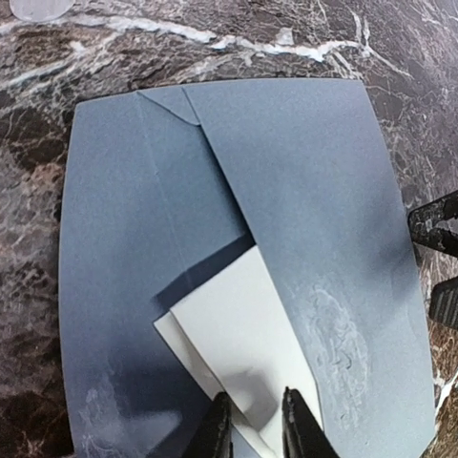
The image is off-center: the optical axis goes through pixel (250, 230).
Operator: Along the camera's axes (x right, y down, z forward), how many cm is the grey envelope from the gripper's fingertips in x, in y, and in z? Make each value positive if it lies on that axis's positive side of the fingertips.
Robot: (-2.2, -7.1, 0.3)
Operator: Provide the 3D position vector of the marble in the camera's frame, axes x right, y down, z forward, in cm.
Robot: (12.2, -12.5, 18.9)
